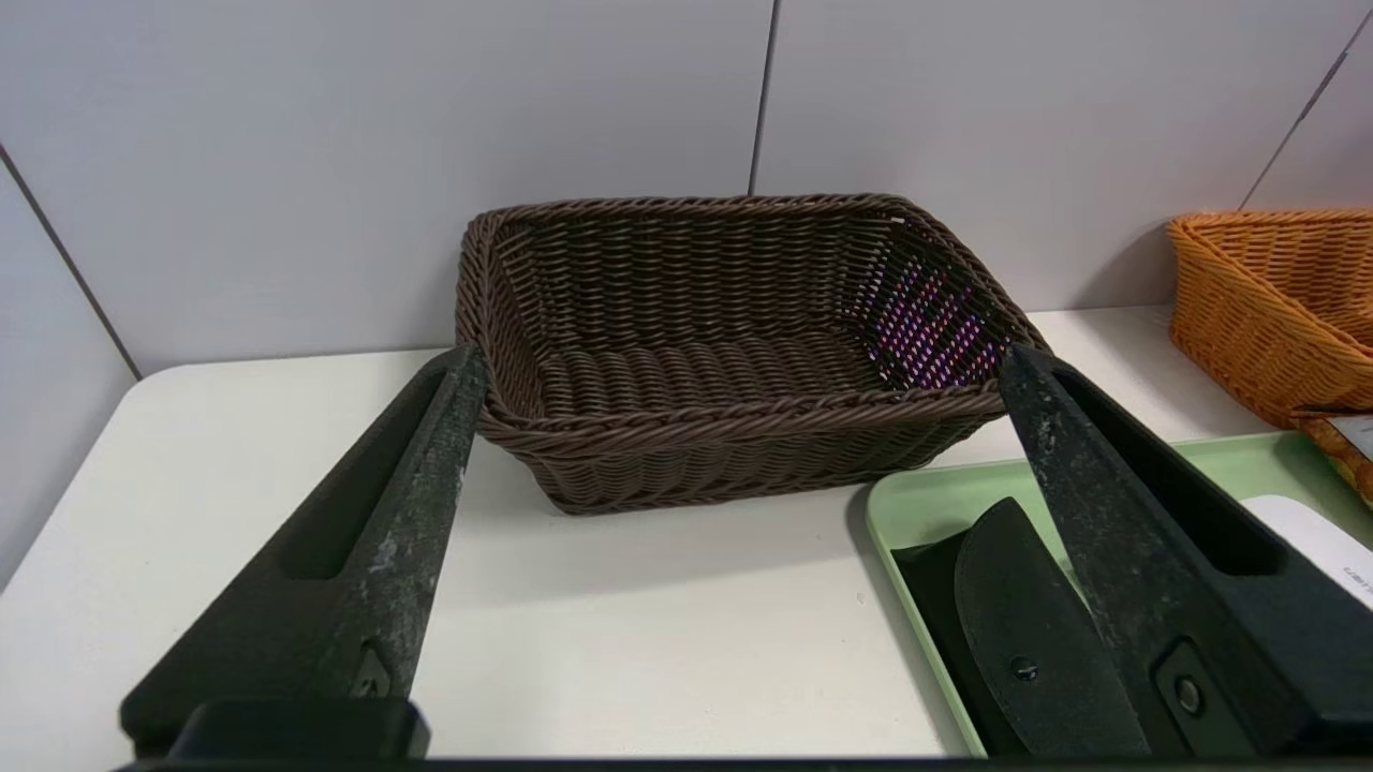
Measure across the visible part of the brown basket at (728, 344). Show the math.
Physical size ≈ 18.9 cm
Opposite edges: (737, 197), (767, 495)
Size in the image = sqrt((767 - 737)^2 + (495 - 197)^2) = 300 px
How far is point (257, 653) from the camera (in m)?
0.06
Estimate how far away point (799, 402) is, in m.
0.31
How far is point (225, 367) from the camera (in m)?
0.46
